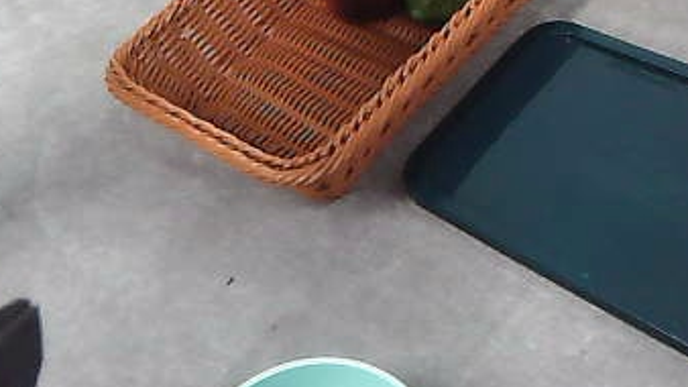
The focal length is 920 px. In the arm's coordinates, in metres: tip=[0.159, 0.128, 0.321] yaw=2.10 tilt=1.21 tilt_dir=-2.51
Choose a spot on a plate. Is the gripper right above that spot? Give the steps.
Plate: at (686, 180)
Spot straight below the gripper: below the picture
Gap right in the picture ≈ 0.094 m
Gap up in the picture ≈ 0.262 m
Picture right, in the arm's axes = (cos(yaw), sin(yaw)) = (cos(2.10), sin(2.10)) = (-0.505, 0.863)
Picture up, in the arm's axes = (-sin(yaw), cos(yaw)) = (-0.863, -0.505)
Move = gap right × picture right + gap up × picture up = 0.094 × (-0.505, 0.863) + 0.262 × (-0.863, -0.505) = (-0.274, -0.051) m
Goal = tip + move = (0.159, 0.128) + (-0.274, -0.051) = (-0.115, 0.077) m
Length of the move = √((-0.274)² + (-0.051)²) = 0.279 m
Lined up (within 0.02 m)? 0.279 ≥ 0.02, so no
